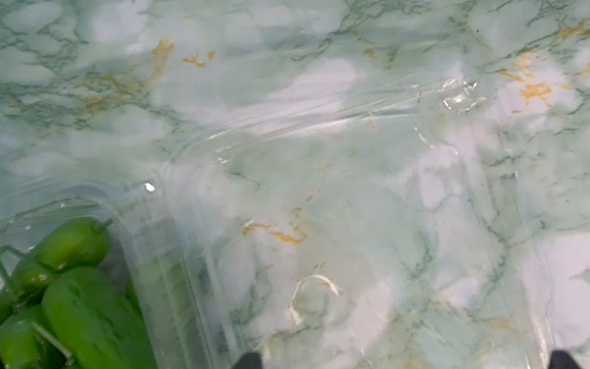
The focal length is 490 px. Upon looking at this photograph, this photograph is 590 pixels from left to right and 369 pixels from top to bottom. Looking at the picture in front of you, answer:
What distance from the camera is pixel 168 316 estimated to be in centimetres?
22.8

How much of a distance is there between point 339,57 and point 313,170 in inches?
1.84

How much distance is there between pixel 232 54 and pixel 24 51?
88 mm

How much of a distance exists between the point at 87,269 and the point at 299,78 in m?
0.106

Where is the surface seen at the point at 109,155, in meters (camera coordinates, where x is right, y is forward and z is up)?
(-0.076, 0.225, 0.013)

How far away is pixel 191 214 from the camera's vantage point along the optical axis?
22.3 centimetres

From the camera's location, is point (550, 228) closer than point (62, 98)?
Yes

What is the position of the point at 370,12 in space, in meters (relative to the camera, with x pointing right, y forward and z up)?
(0.033, 0.203, 0.070)

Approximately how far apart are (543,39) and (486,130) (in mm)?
45

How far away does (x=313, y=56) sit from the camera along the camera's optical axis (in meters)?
0.209

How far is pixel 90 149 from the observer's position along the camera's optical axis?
22.7 cm

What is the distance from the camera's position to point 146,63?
22.0cm

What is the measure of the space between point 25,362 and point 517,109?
0.207 m

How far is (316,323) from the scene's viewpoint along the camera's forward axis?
0.219 meters

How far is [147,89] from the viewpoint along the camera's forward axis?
22.1 cm

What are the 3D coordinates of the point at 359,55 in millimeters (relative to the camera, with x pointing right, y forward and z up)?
(29, 206, 52)

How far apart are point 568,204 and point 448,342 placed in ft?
0.246

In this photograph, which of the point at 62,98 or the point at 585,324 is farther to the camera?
the point at 62,98

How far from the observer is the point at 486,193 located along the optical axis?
0.665 feet

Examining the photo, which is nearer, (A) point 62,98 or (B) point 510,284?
(B) point 510,284

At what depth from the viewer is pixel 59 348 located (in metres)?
0.205
